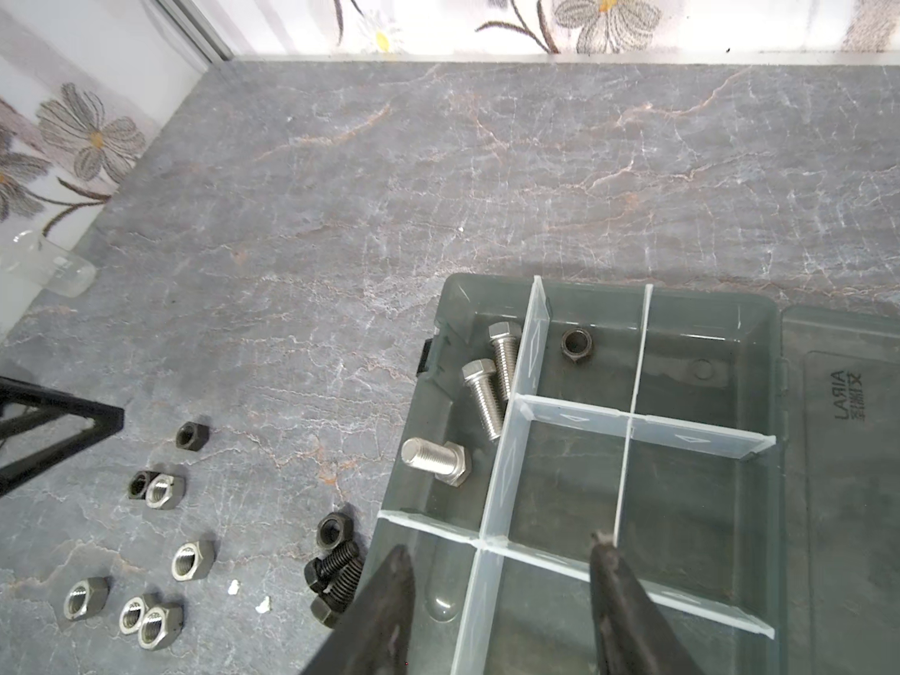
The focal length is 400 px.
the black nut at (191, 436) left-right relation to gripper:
Left.
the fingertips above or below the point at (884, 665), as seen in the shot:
Above.
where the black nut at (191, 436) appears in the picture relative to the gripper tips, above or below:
Above.
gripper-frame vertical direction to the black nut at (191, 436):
Down.
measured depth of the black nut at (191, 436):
342 millimeters.
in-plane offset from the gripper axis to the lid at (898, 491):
206 millimeters right, 67 millimeters down.
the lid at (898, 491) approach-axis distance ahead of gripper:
90 millimeters.
